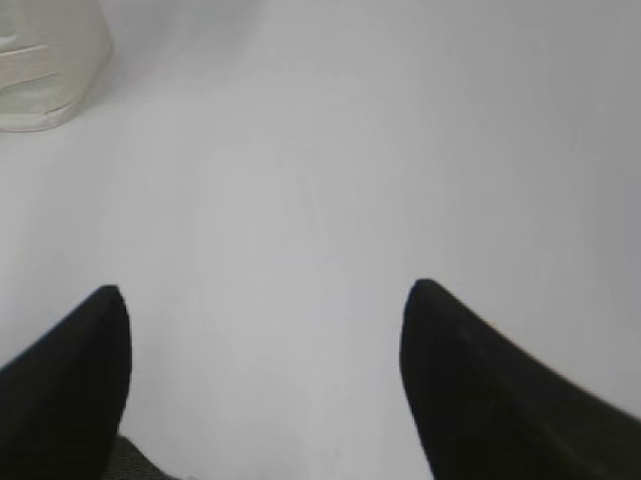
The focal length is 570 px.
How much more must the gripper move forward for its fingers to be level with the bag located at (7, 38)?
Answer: Around 12.2 in
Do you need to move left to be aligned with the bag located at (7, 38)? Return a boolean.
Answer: True
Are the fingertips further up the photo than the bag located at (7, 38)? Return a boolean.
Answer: False
